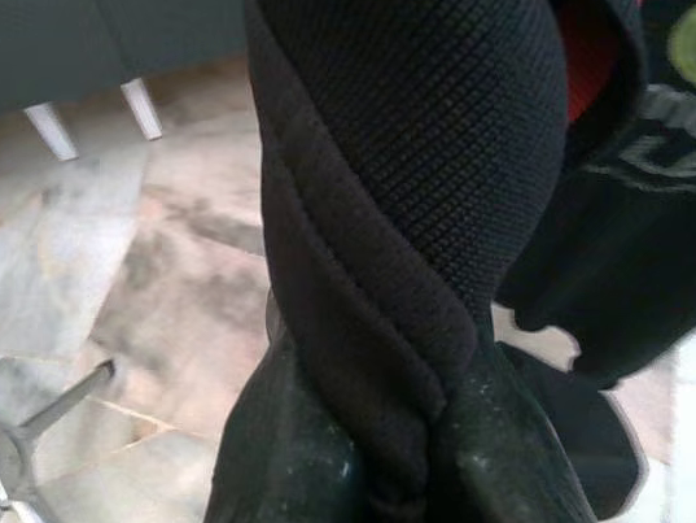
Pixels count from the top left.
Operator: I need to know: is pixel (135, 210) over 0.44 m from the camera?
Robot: yes
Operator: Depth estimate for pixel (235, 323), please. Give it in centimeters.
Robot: 84.3 cm
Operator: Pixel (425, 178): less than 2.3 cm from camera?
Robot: no
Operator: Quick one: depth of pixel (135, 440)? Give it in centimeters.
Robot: 74.7 cm
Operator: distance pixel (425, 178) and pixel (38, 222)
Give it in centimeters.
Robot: 113.1 cm
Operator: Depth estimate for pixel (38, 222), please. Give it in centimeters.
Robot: 99.7 cm
